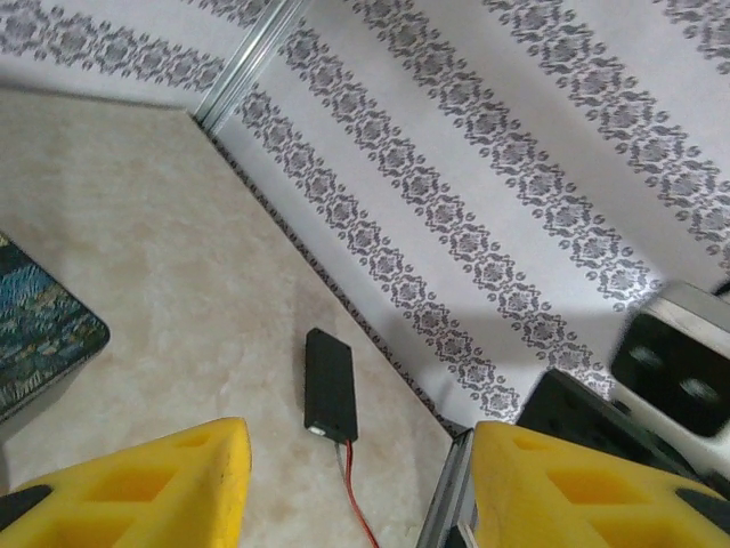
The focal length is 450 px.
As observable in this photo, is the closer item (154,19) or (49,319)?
(49,319)

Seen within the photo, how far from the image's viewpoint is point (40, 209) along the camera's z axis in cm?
44.2

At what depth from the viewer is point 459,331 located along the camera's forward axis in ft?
2.434

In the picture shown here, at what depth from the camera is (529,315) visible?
27.22 inches

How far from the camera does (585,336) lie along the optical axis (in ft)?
2.185

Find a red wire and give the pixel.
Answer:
(348, 482)

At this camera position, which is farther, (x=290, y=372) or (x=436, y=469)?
(x=436, y=469)

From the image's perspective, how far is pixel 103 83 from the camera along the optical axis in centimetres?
61.5

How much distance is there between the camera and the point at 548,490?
0.064 metres

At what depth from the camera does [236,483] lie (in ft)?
0.278

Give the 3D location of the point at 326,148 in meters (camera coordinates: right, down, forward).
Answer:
(-0.052, -0.218, 0.761)

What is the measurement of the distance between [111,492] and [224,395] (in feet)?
1.354

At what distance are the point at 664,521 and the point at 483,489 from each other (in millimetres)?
33

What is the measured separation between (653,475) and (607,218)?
63.8 centimetres

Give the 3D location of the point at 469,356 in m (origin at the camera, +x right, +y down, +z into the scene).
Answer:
(0.185, 0.131, 0.744)

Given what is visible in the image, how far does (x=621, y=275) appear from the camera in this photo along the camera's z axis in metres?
0.629

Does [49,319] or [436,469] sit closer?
[49,319]

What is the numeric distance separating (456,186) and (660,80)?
286mm
